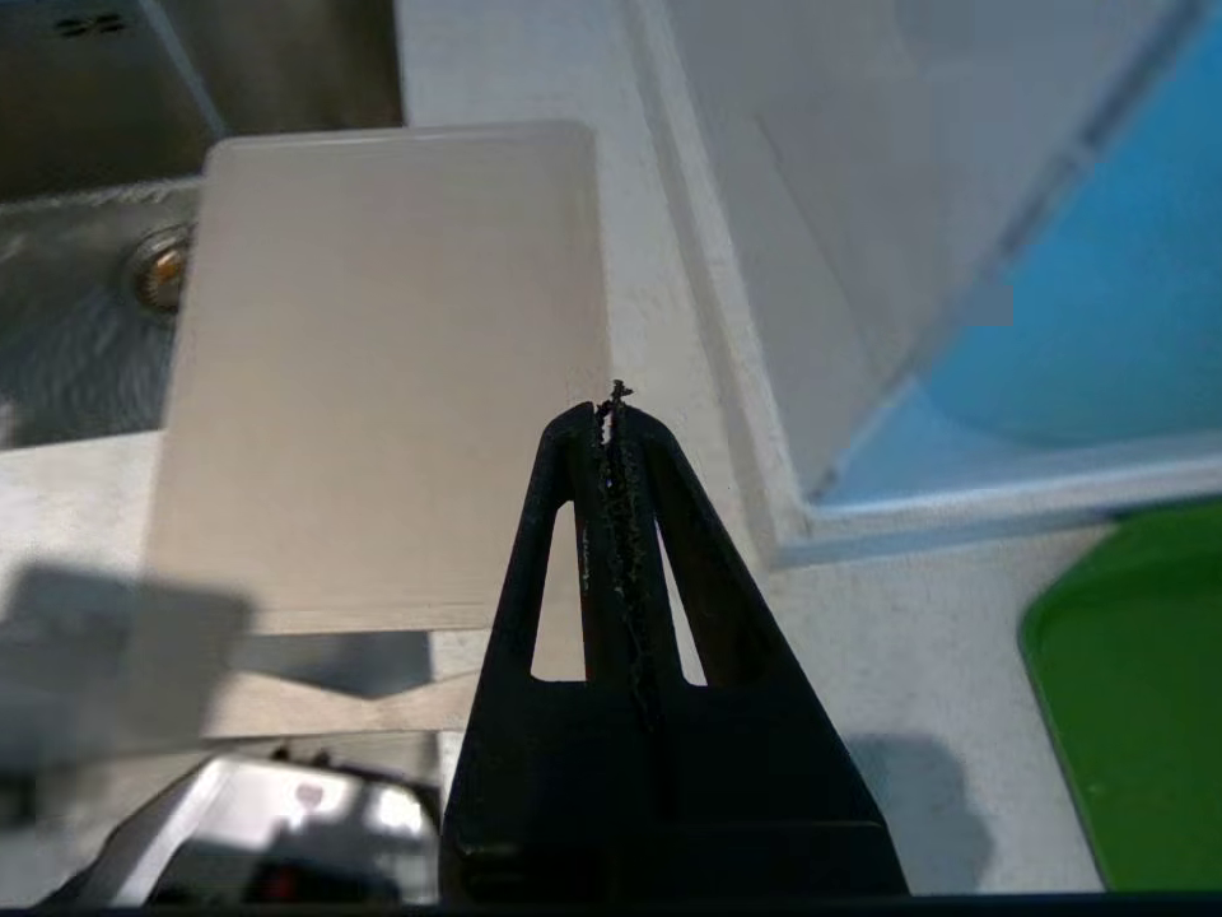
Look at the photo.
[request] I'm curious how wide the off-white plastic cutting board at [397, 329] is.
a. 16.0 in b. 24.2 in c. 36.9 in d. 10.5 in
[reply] d.
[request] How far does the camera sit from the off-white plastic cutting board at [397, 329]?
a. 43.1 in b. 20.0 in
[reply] b.
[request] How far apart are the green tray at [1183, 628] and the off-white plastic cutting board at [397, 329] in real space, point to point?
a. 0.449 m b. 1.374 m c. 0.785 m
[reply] a.
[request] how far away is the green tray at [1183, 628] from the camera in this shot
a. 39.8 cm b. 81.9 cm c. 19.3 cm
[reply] a.
